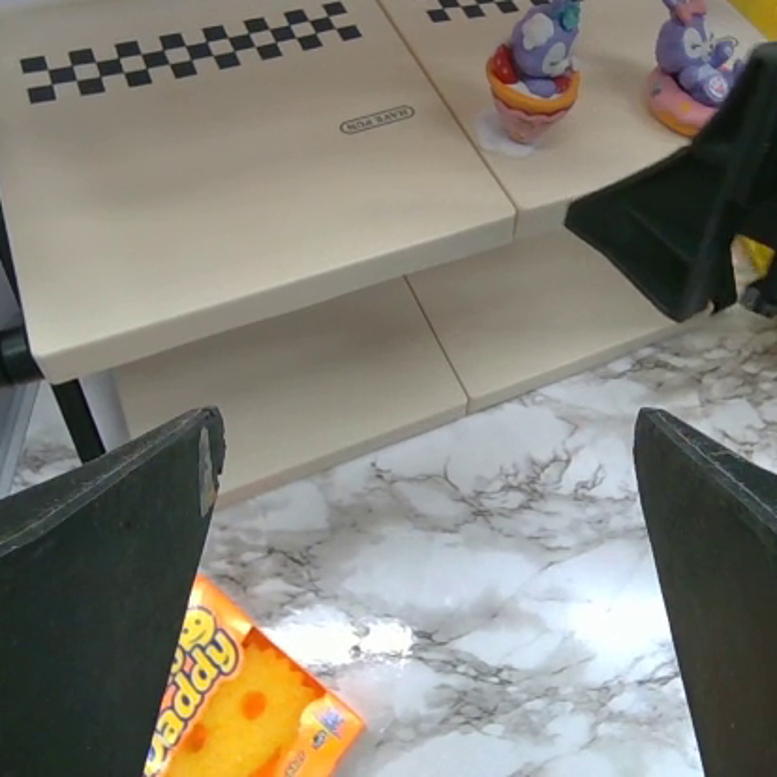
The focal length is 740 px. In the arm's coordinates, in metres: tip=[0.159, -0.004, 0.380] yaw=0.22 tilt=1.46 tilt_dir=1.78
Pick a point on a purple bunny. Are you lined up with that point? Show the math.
Purple bunny: pixel (541, 36)
Spot straight below the gripper: (378, 691)
Offset right in the picture ≈ 0.053 m
Offset up in the picture ≈ 0.232 m
Picture right, in the arm's axes = (cos(yaw), sin(yaw)) = (cos(0.22), sin(0.22)) = (0.976, 0.218)
Picture up, in the arm's axes = (-sin(yaw), cos(yaw)) = (-0.218, 0.976)
Move = offset right × picture right + offset up × picture up = 0.053 × (0.976, 0.218) + 0.232 × (-0.218, 0.976) = (0.001, 0.238) m
New position = tip + move = (0.159, -0.004) + (0.001, 0.238) = (0.160, 0.234) m
Distance to move = √(0.001² + 0.238²) = 0.238 m
Lined up (within 0.02 m)? 0.238 ≥ 0.02, so no
